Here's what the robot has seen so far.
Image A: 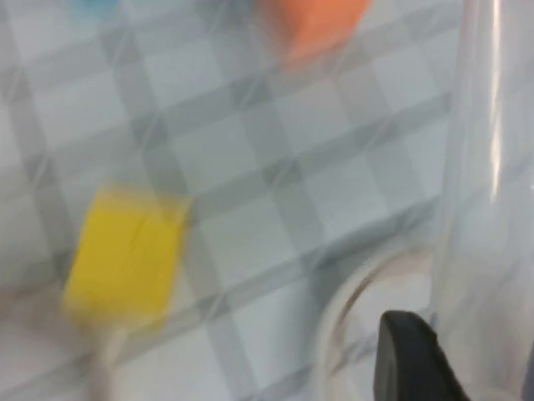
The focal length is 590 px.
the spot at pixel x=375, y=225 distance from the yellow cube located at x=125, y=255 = 4.5 inches
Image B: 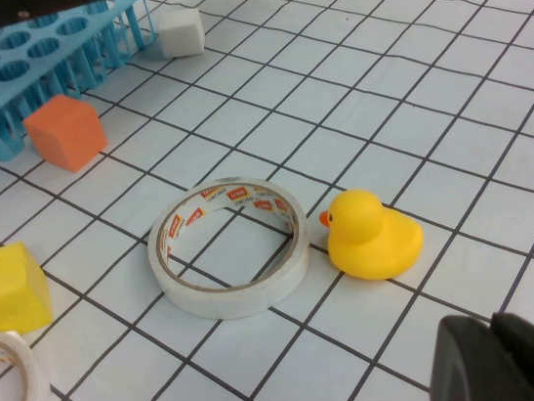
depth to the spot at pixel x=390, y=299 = 12.3 inches
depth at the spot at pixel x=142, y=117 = 18.2 inches
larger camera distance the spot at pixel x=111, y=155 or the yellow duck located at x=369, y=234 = The spot at pixel x=111, y=155
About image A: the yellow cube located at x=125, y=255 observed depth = 8.3 inches
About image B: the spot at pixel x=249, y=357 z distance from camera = 11.7 inches
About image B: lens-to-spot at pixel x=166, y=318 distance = 12.6 inches
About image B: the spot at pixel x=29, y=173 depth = 16.8 inches
